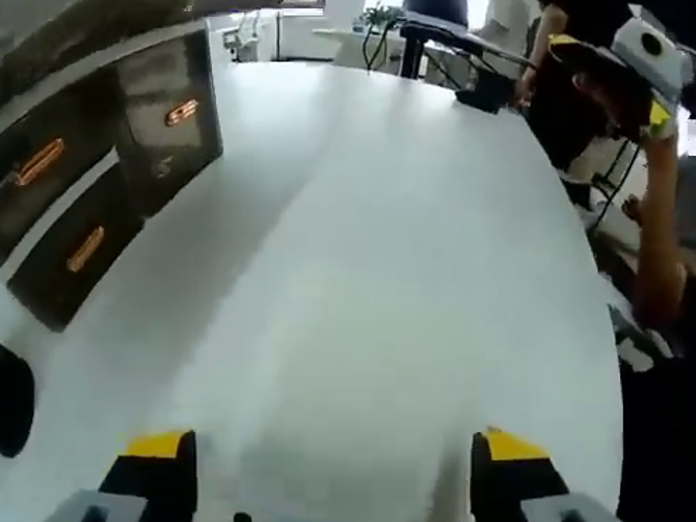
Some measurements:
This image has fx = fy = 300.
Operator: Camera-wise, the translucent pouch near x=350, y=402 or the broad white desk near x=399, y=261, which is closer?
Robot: the translucent pouch
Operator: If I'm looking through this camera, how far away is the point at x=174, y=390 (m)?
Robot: about 0.122 metres
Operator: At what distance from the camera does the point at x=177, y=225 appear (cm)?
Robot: about 19.8 centimetres
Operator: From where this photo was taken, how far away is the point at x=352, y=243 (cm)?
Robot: about 19.9 centimetres
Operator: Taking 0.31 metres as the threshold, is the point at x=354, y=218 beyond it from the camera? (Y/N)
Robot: N
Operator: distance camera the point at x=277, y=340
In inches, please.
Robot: about 5.8 inches
